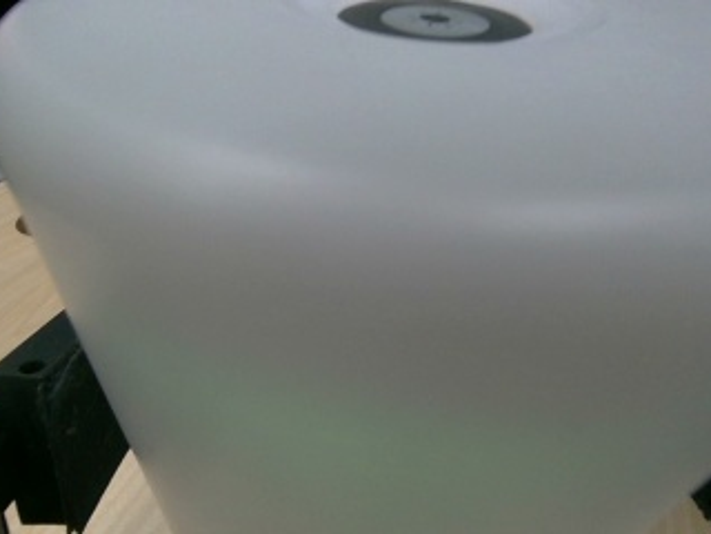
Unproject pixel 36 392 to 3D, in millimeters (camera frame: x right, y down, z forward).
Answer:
(-47, 18, 67)

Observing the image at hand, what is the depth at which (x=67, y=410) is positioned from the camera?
72 millimetres

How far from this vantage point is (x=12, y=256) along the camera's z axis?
332mm

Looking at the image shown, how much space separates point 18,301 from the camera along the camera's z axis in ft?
0.977

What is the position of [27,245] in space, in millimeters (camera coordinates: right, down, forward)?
(-244, -16, 342)

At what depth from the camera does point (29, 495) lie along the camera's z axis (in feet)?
0.238

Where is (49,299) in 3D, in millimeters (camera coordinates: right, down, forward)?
(-200, 21, 302)

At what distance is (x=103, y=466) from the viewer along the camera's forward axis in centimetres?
8.1

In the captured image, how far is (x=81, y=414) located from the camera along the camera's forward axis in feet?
0.246

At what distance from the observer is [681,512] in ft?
0.751

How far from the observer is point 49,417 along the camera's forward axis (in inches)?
2.70

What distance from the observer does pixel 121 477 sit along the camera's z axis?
8.61 inches
